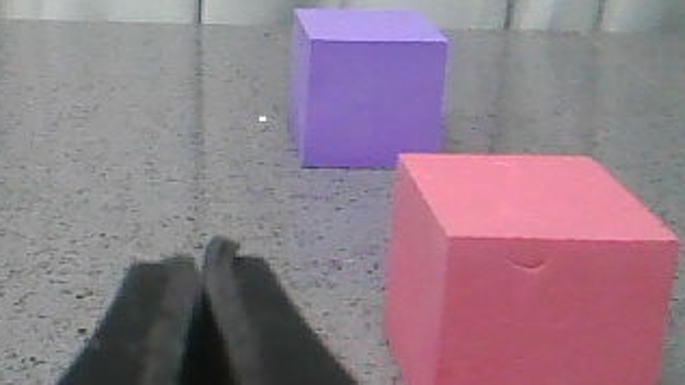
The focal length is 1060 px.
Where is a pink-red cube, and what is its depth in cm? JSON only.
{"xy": [528, 262], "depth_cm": 27.3}
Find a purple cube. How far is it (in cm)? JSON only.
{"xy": [364, 65], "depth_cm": 46.2}
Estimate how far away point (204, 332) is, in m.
0.10
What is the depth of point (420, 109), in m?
0.47
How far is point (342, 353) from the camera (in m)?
0.33
